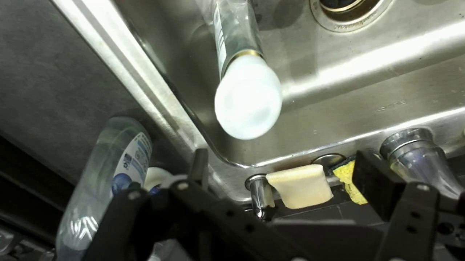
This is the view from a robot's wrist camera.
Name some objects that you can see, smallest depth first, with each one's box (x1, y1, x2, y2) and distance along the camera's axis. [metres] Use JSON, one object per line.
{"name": "clear plastic bottle", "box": [197, 0, 283, 140], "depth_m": 0.197}
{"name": "clear plastic bottle", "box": [56, 117, 152, 260], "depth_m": 0.263}
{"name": "chrome faucet", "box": [380, 128, 465, 199], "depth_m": 0.320}
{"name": "chrome faucet", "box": [245, 174, 276, 222], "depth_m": 0.361}
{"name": "beige sponge", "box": [266, 164, 333, 209], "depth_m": 0.366}
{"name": "stainless steel sink", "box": [52, 0, 465, 202], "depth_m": 0.404}

